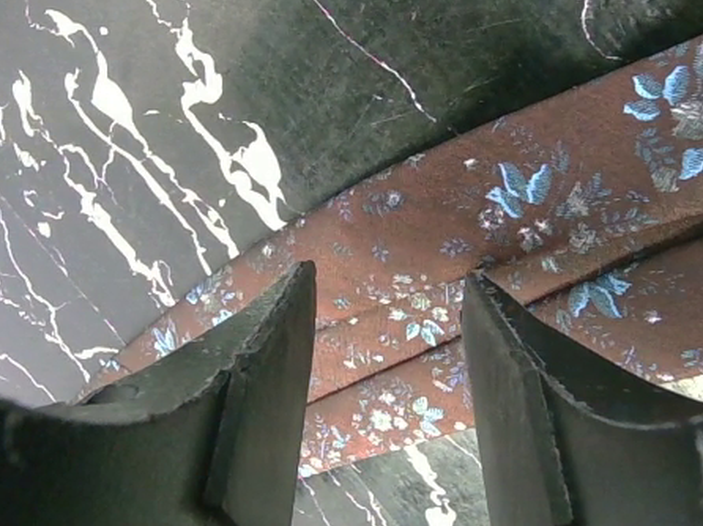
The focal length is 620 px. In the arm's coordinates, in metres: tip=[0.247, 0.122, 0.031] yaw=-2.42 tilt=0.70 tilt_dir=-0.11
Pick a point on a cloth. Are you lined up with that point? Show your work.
Cloth: at (684, 210)
Spot straight below the gripper: (403, 268)
Gap right in the picture ≈ 0.062 m
Gap up in the picture ≈ 0.028 m
Picture right, in the arm's axes = (cos(yaw), sin(yaw)) = (cos(-2.42), sin(-2.42)) = (-0.751, -0.661)
Picture up, in the arm's axes = (-sin(yaw), cos(yaw)) = (0.661, -0.751)
Move = gap right × picture right + gap up × picture up = 0.062 × (-0.751, -0.661) + 0.028 × (0.661, -0.751) = (-0.028, -0.062) m
Goal = tip + move = (0.247, 0.122) + (-0.028, -0.062) = (0.219, 0.060) m
Distance to move = √((-0.028)² + (-0.062)²) = 0.068 m
Lined up (within 0.02 m)? 0.068 ≥ 0.02, so no
